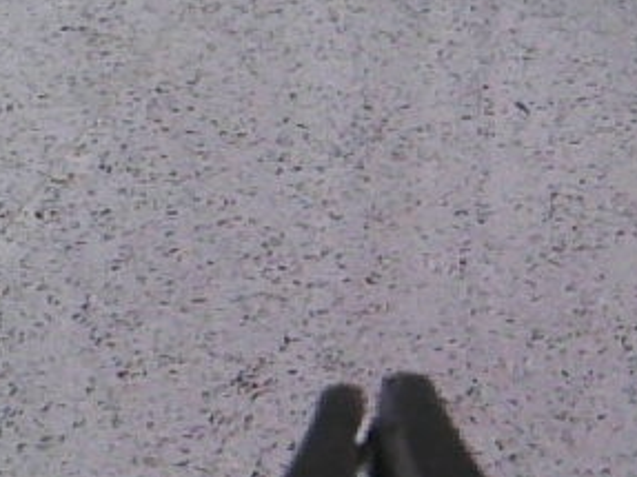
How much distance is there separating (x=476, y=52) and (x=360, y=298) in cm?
11.3

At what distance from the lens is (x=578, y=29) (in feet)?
1.231

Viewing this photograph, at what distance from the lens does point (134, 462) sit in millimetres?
266

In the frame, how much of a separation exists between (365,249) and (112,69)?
110mm

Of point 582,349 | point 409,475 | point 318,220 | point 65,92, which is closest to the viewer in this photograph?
point 409,475

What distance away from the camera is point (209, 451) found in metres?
0.268

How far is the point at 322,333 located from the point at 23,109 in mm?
125

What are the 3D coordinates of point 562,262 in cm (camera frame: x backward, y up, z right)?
(-30.7, -0.7, 6.9)

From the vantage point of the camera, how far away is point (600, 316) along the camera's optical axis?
0.967 ft

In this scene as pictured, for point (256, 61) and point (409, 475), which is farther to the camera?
point (256, 61)

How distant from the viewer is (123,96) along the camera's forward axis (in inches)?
13.72

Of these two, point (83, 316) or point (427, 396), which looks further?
point (83, 316)

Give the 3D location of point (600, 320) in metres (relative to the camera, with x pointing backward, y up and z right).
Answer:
(-0.294, -0.022, 0.076)

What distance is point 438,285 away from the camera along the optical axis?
0.301m

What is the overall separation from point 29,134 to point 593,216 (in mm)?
171

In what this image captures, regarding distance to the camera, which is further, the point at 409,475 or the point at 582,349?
the point at 582,349

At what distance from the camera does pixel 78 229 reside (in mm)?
312

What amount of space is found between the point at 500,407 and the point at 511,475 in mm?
19

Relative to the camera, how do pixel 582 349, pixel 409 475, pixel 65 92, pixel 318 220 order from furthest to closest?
pixel 65 92
pixel 318 220
pixel 582 349
pixel 409 475

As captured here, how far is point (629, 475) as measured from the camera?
264 millimetres

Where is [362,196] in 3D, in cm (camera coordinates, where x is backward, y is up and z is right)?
(-32.2, 1.2, 1.3)

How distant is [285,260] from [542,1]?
0.494 ft

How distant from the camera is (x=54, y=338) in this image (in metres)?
0.288
